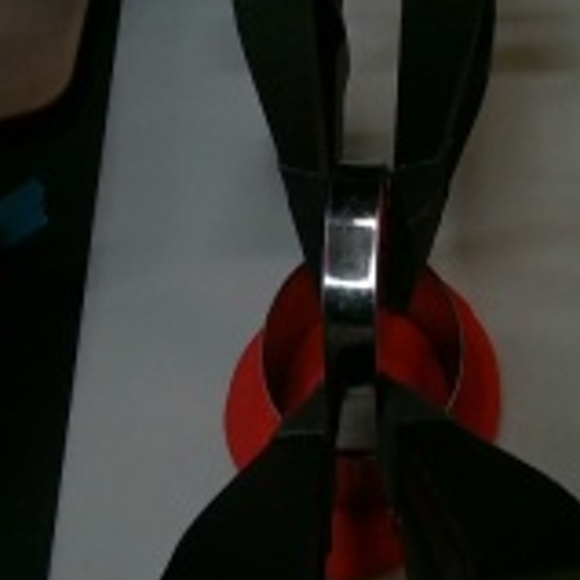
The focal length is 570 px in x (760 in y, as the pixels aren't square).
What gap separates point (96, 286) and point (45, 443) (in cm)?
4.4

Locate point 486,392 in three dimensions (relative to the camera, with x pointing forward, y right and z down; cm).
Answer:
(15.9, 5.7, 2.2)

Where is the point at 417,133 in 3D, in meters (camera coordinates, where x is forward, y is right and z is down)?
(0.145, 0.033, -0.030)

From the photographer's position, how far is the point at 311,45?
0.158m

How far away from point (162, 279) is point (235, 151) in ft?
0.156

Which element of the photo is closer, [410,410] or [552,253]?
[410,410]

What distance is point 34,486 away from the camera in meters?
0.176

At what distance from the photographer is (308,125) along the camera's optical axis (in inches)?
6.19

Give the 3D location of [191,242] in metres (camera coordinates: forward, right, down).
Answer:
(0.207, -0.034, -0.012)

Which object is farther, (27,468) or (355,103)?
(355,103)

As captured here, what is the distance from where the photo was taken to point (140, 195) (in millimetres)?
219

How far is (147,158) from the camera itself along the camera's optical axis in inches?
8.90

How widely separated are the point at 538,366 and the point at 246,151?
12.1 centimetres

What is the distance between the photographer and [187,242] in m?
0.207

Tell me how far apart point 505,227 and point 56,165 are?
0.552ft

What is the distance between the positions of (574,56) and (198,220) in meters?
0.155

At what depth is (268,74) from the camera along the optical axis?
0.529ft

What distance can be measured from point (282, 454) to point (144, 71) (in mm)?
171

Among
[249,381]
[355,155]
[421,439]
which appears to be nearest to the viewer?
[421,439]

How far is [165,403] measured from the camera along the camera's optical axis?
18.2 cm

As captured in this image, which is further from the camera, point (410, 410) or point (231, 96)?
point (231, 96)

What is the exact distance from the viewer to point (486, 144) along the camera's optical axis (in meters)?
0.207

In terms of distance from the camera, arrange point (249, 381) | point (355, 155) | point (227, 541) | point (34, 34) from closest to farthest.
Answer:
point (227, 541) < point (249, 381) < point (355, 155) < point (34, 34)
